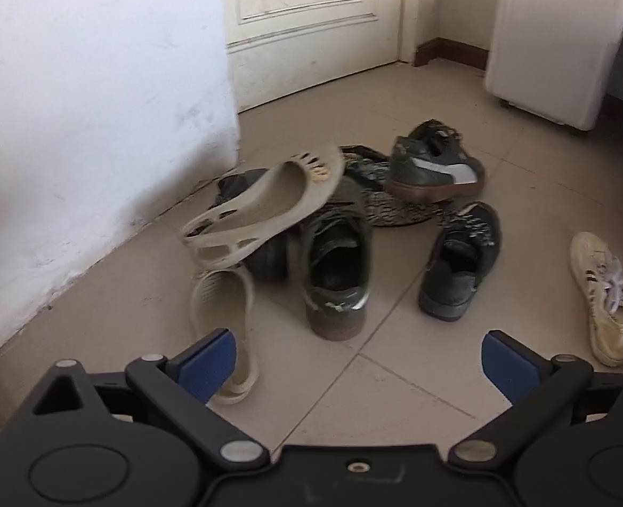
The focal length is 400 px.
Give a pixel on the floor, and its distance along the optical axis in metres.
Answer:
(403, 386), 0.460 metres

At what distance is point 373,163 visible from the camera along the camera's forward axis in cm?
70.4

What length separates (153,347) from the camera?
1.691 ft

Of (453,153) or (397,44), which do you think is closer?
(453,153)

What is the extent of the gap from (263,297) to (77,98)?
40.8cm

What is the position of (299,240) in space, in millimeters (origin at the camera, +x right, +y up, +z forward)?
(-16, 16, 520)

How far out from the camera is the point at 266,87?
100.0cm

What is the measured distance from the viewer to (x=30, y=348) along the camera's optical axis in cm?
51.0

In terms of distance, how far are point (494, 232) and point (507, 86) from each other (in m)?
0.626

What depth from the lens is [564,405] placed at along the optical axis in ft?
0.216

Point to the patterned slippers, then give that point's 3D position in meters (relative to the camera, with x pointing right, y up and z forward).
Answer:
[375,200], at (0.107, 0.088, 0.653)

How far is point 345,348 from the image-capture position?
0.506 metres

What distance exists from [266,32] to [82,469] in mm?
1035

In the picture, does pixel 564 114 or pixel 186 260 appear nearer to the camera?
pixel 186 260

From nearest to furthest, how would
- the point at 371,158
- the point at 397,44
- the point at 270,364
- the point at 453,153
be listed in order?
the point at 270,364 < the point at 453,153 < the point at 371,158 < the point at 397,44

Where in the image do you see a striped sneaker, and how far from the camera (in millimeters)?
(435, 173), 589 millimeters

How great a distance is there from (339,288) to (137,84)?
44.3cm

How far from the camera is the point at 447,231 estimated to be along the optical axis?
51.5cm

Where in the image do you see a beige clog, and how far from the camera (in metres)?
(265, 205), 0.538 metres

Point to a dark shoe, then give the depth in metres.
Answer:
[265, 248], 0.525 metres

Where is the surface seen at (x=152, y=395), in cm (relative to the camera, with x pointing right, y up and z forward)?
(-3.5, -3.0, 7.8)

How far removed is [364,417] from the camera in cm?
43.5
